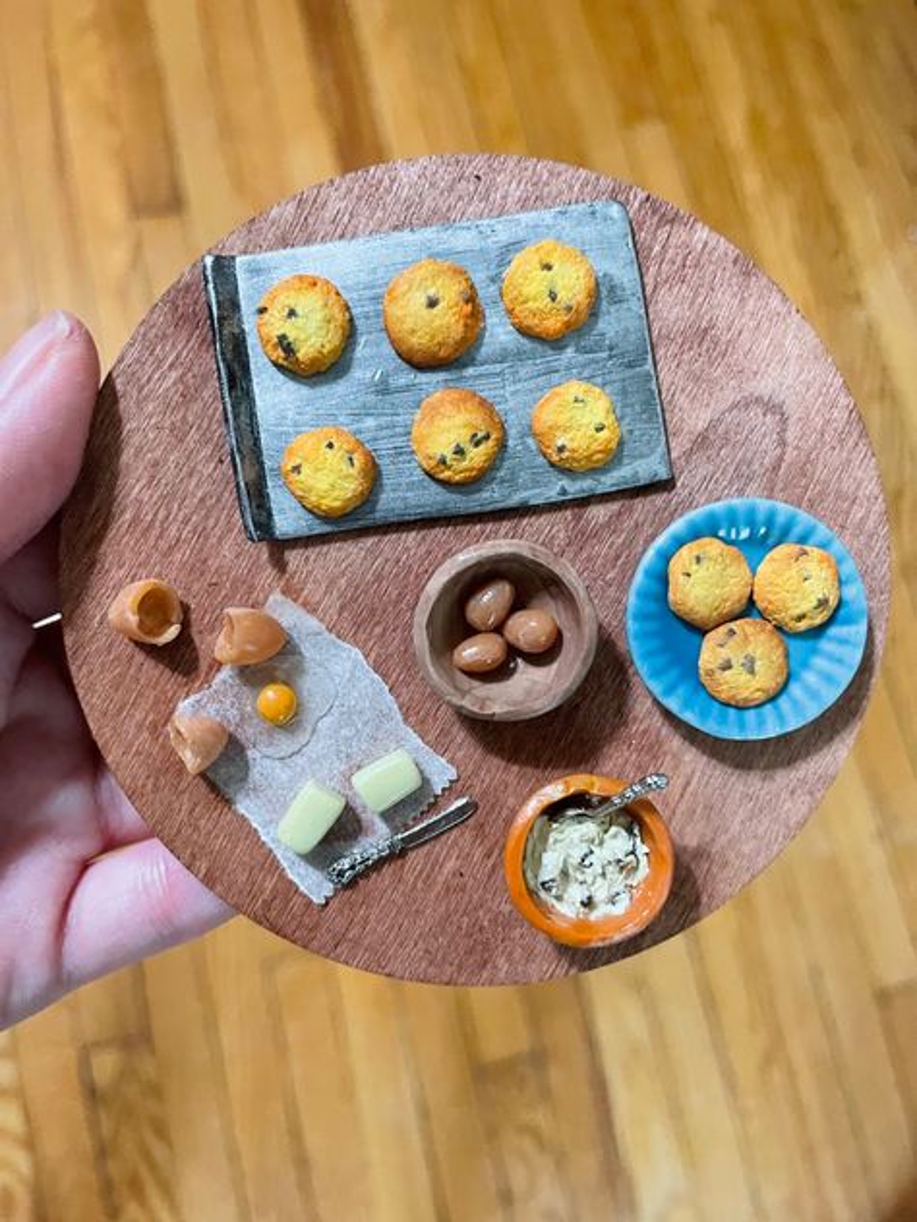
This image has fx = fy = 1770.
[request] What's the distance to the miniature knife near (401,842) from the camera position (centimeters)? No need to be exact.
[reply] ~20 centimeters.
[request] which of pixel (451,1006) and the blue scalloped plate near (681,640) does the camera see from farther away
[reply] Pixel (451,1006).
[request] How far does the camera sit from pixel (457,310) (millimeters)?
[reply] ~195 millimeters.
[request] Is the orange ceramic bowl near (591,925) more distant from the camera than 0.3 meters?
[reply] No.
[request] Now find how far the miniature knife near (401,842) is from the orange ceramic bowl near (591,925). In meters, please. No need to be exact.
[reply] ~0.02 meters.
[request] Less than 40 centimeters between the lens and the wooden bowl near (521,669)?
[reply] Yes.
